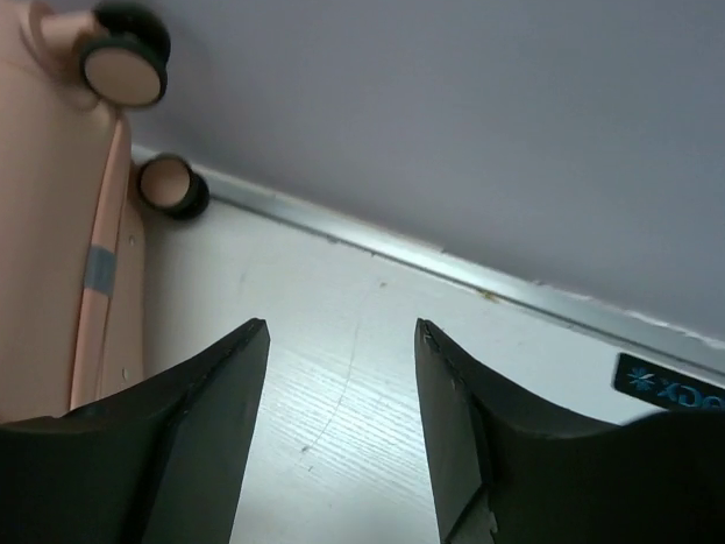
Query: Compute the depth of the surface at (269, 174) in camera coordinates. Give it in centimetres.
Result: ~45.8 cm
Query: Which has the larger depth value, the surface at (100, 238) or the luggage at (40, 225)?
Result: the surface at (100, 238)
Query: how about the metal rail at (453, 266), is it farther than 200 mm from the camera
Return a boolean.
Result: true
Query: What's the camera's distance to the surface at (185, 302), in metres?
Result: ~0.423 m
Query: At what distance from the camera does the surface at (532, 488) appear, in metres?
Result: ~0.054 m
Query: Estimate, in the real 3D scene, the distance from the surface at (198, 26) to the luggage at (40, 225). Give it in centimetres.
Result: ~17.4 cm
